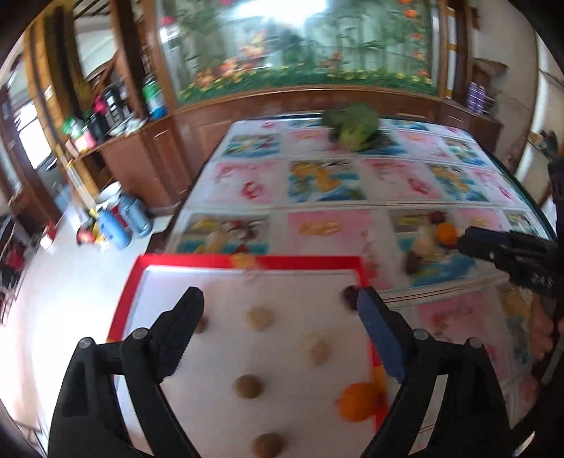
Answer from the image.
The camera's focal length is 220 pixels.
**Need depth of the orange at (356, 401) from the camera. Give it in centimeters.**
11.4 centimeters

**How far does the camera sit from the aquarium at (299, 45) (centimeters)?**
88.5 centimeters

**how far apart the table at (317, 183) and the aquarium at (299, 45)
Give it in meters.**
1.114 meters

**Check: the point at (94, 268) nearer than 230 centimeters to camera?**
Yep

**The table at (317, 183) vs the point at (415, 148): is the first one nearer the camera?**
Yep

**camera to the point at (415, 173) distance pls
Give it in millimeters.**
344 millimeters

